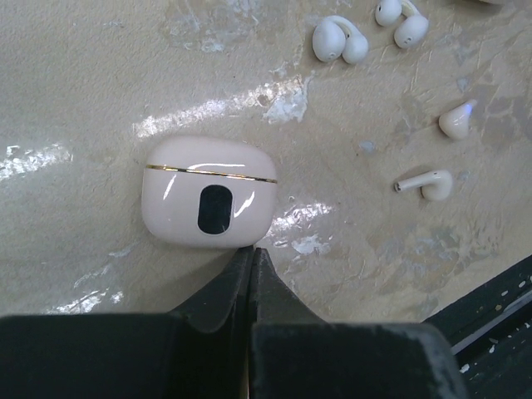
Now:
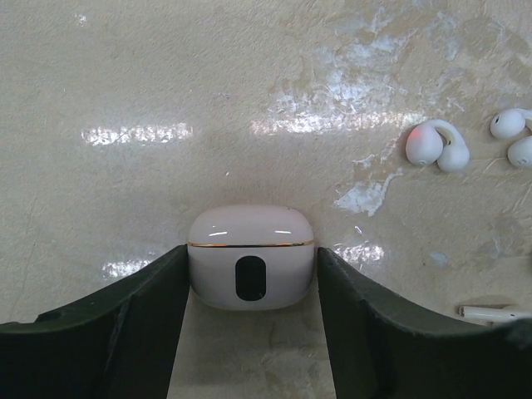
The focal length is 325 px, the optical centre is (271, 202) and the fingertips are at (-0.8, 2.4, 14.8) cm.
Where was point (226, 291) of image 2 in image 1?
[187, 222]
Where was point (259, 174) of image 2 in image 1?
[181, 103]
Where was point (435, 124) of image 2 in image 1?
[332, 19]
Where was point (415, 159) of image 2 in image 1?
[324, 54]
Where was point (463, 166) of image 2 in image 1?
[365, 54]
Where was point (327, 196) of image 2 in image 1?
[255, 111]
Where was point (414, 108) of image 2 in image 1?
[309, 11]
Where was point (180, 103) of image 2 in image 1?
[66, 41]
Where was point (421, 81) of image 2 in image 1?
out of view
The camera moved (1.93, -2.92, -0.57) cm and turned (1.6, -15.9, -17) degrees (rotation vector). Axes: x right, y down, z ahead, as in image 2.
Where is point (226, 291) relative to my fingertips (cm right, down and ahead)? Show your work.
In image 1: (187, 222)
Lens distortion: small
Corrected for the turn = (187, 222) rotated by (-1.6, 15.9, 17) degrees = (274, 219)
Parallax in y = 219 - 291 = -72 px
Pixels from centre = 219 - 202 = 17 px
Depth = (focal length × move down - pixels from centre × move ahead) / parallax = (325 × (-2.92) - 17 × (-0.57)) / (-72) = (-949 - (-9.69)) / (-72) = -939.31 / (-72) = 13.0 cm
Right of the camera = (x - centre x) × depth / focal length = (226 - 271) × 13.0 / 325 = -1.8 cm
Down from the camera = (y - centre y) × depth / focal length = (291 - 202) × 13.0 / 325 = 3.6 cm
Offset = (right, down, depth) - fingertips = (-1.8, 3.6, 13.0) - (-0.8, 2.4, 14.8) = (-1.0, 1.2, -1.8) cm
Between the fingers? yes
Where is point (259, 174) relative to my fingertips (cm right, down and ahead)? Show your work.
In image 1: (181, 103)
Lens distortion: small
Corrected for the turn = (181, 103) rotated by (-1.6, 15.9, 17) degrees = (303, 107)
Parallax in y = 107 - 174 = -67 px
Pixels from centre = 107 - 202 = -95 px
Depth = (focal length × move down - pixels from centre × move ahead) / parallax = (325 × (-2.92) - (-95) × (-0.57)) / (-67) = (-949 - 54.15) / (-67) = -1003.15 / (-67) = 15.0 cm
Right of the camera = (x - centre x) × depth / focal length = (259 - 271) × 15.0 / 325 = -0.6 cm
Down from the camera = (y - centre y) × depth / focal length = (174 - 202) × 15.0 / 325 = -1.3 cm
Offset = (right, down, depth) - fingertips = (-0.6, -1.3, 15.0) - (-0.8, 2.4, 14.8) = (0.2, -3.7, 0.2) cm
Between the fingers? no
